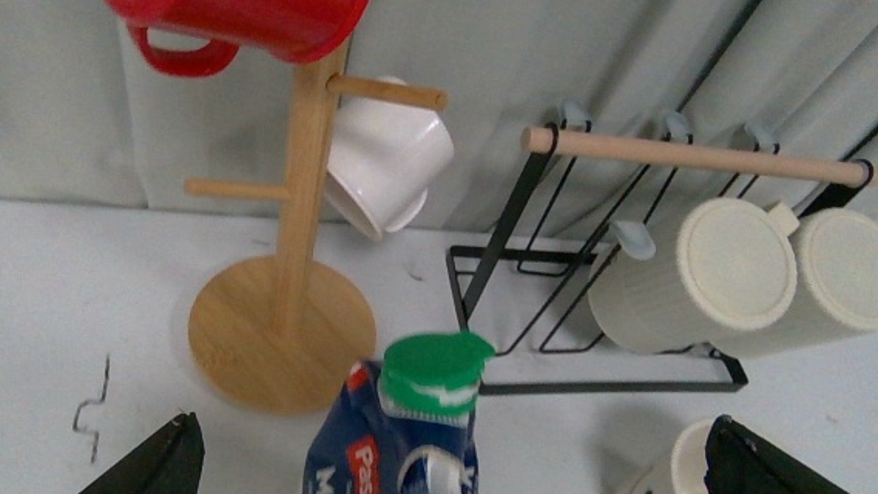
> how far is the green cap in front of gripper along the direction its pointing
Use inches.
2.7
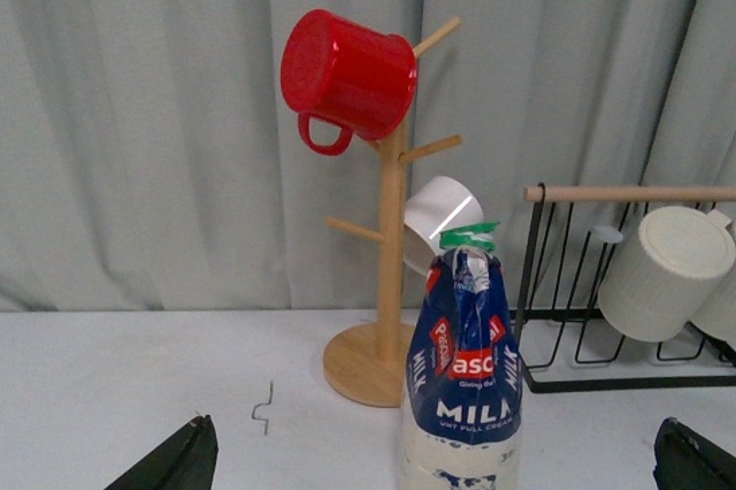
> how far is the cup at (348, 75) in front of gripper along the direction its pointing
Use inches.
11.5
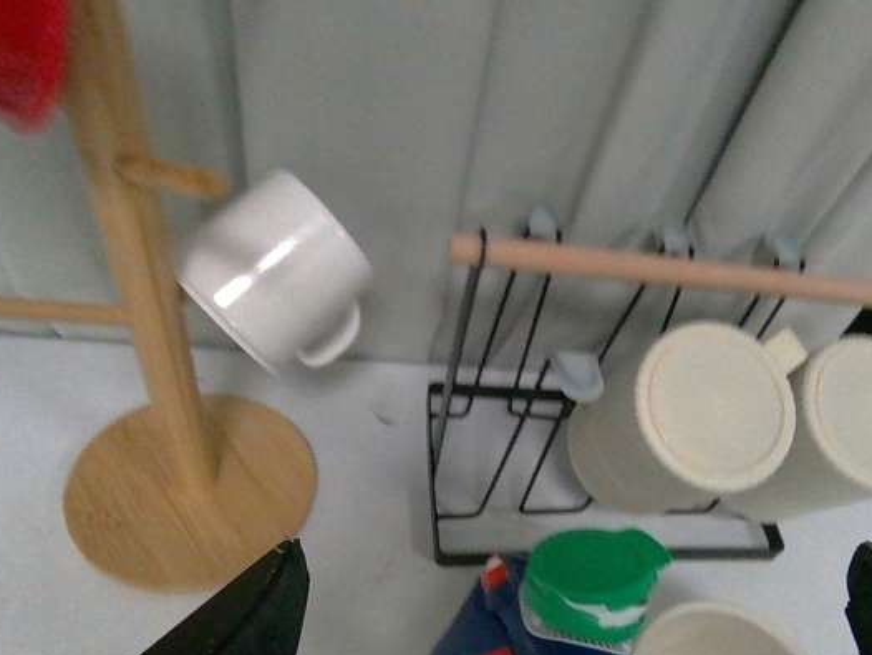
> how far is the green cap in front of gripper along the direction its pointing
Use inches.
1.5
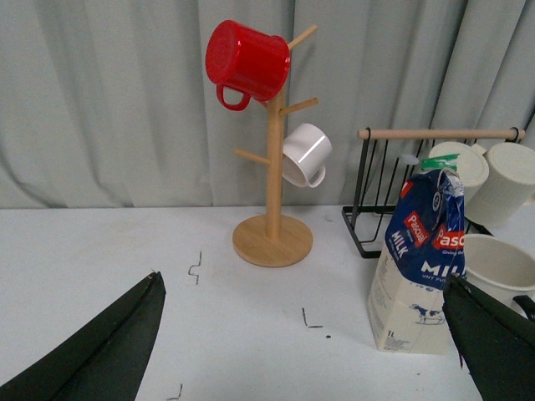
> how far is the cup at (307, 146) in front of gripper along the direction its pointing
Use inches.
14.6
